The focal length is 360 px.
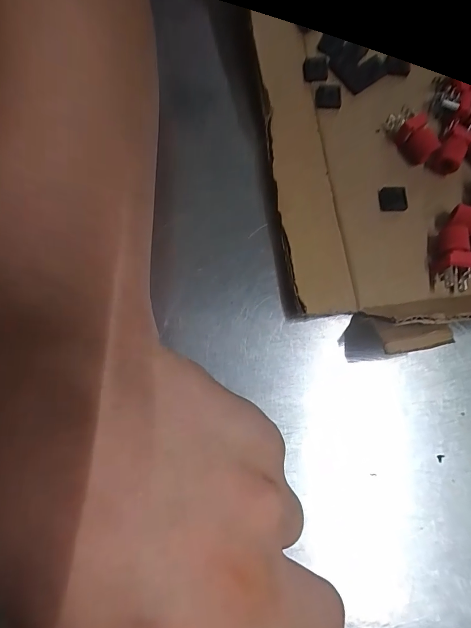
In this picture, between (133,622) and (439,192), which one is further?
(439,192)

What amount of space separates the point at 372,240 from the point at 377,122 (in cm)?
7.5

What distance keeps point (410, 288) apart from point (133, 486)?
170 millimetres

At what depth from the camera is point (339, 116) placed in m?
0.215

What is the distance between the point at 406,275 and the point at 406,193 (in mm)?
48

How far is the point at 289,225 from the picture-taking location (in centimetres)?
27.3

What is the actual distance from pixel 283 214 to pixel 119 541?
0.746ft

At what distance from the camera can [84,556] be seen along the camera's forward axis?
0.085m

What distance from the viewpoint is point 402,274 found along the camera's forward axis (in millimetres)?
197

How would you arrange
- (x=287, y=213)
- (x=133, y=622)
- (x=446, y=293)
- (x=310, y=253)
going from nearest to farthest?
1. (x=133, y=622)
2. (x=446, y=293)
3. (x=287, y=213)
4. (x=310, y=253)

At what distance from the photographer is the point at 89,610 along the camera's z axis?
0.084m

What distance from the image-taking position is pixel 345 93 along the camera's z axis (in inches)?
8.47

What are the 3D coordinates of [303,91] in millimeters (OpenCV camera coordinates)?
(42, -136, 218)

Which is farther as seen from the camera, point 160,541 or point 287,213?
point 287,213

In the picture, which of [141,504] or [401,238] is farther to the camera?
[401,238]

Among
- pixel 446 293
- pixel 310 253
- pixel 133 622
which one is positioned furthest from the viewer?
pixel 310 253

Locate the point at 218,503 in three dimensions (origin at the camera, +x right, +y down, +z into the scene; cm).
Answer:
(-0.4, 5.1, 9.5)

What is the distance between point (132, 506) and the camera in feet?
0.292

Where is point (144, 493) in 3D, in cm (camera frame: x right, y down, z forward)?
(-2.3, 4.6, 9.1)

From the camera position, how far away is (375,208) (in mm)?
202

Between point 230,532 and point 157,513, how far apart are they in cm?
2.0

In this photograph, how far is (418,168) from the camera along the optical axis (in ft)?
0.689

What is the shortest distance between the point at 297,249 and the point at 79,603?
0.255 meters
